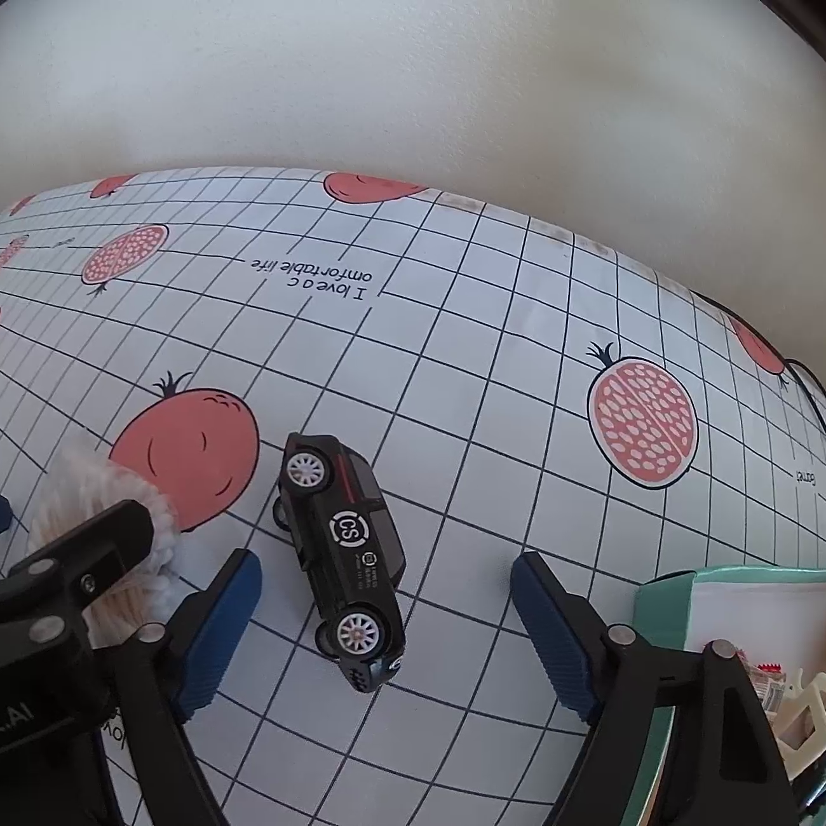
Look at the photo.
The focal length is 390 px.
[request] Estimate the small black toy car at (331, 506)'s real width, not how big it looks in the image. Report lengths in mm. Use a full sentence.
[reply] The width of the small black toy car at (331, 506) is 27 mm.
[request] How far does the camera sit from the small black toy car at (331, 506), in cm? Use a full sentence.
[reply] The distance from the camera to the small black toy car at (331, 506) is 9.9 cm.
